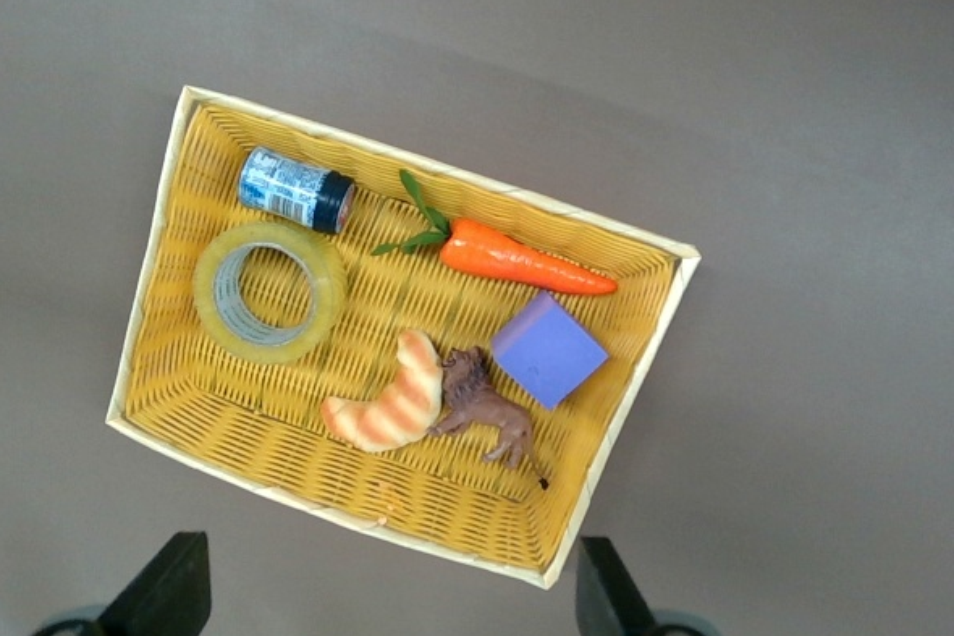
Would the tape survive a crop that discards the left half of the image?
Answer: No.
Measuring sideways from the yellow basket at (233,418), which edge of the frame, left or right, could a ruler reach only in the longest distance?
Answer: Right.
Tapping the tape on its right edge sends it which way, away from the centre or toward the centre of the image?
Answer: Away from the centre.
